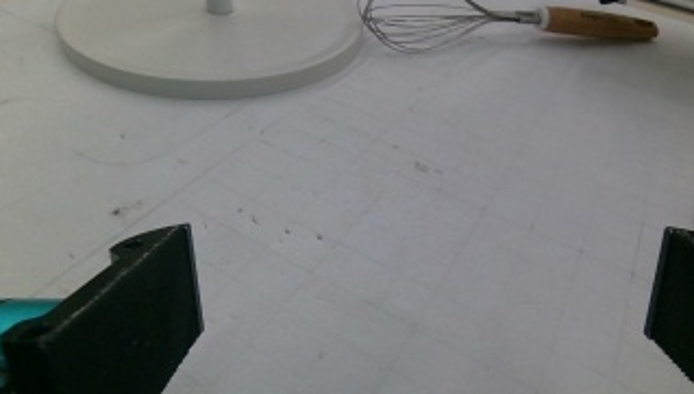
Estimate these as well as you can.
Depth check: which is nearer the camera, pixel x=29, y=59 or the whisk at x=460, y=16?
The closer one is pixel x=29, y=59.
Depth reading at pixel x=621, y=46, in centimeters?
That's 42 cm.
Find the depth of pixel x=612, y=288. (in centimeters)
Roughly 20 cm.
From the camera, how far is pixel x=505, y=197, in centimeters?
Roughly 24 cm.
